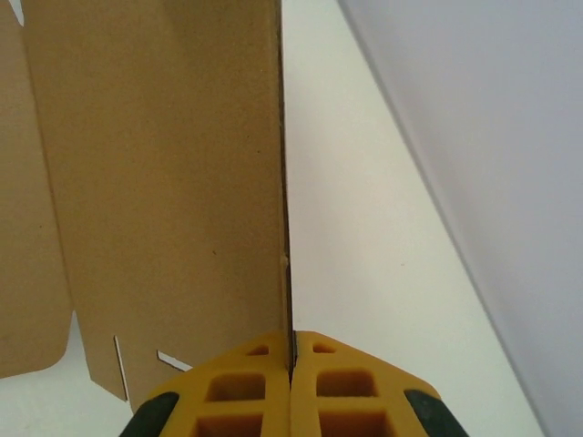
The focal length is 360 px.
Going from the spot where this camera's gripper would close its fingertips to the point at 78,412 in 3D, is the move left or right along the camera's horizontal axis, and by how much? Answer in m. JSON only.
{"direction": "left", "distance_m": 0.131}

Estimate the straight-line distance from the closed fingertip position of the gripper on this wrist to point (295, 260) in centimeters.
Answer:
24.1

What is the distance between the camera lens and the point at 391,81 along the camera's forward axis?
51.0 centimetres

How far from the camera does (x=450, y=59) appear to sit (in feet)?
1.460

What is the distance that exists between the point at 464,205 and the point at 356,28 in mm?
294

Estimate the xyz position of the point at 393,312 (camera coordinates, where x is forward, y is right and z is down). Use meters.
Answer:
(0.389, 0.110, 0.104)

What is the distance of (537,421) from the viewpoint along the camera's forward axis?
1.618 feet

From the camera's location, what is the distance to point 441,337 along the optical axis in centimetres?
42.3

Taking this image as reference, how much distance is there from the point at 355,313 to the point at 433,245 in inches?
6.80

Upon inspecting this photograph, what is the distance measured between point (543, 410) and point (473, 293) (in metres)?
0.190

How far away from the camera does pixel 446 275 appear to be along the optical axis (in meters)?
0.464

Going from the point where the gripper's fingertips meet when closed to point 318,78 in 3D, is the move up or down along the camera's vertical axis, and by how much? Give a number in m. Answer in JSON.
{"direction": "up", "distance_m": 0.203}

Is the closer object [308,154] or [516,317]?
[308,154]

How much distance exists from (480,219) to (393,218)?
0.450 feet

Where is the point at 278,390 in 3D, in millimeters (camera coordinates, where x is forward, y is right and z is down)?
(65, -3, 32)

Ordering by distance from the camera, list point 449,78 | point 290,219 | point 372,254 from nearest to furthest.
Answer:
point 290,219
point 372,254
point 449,78

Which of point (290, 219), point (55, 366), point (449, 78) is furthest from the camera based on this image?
point (449, 78)

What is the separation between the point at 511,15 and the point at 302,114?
0.830ft

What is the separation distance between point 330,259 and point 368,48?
0.333 m

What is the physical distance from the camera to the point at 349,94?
1.487ft

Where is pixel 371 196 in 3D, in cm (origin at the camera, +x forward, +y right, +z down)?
(42.1, 9.2, -2.6)

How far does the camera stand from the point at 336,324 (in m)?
0.340

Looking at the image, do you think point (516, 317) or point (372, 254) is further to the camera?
point (516, 317)

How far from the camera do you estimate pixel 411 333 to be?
0.396 m

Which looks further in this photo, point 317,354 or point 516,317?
point 516,317

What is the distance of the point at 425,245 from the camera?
0.457 meters

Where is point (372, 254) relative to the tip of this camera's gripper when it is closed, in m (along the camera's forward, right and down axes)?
(0.301, 0.086, 0.005)
